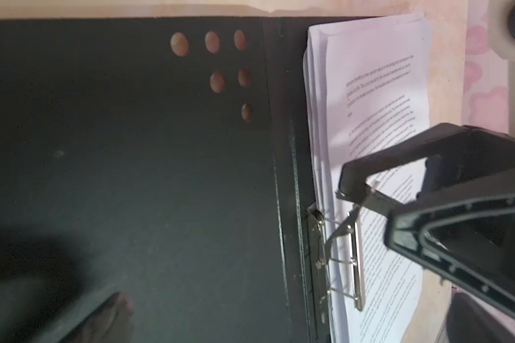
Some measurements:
Distance of the metal clip located at (357, 267) from the gripper fingertips? In inches, please. -> 5.7
